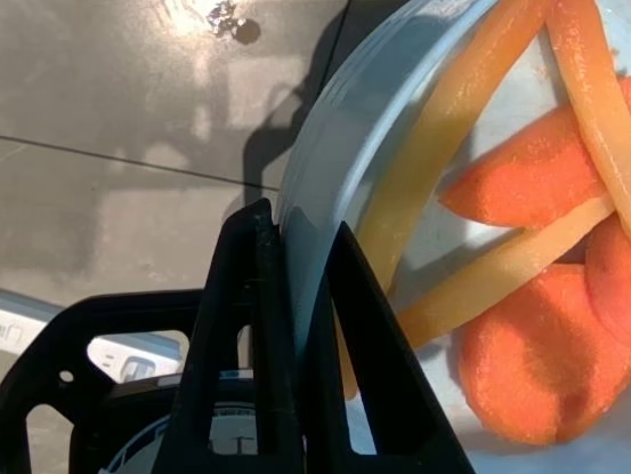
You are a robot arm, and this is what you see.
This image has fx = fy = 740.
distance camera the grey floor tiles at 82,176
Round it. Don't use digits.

seventy centimetres

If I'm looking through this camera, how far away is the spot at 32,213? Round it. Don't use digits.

seventy-one centimetres

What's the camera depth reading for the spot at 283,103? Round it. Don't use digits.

sixty-nine centimetres

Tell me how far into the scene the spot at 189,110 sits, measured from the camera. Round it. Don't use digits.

sixty-eight centimetres

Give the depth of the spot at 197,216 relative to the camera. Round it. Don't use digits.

seventy-four centimetres

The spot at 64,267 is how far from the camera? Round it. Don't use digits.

seventy-five centimetres

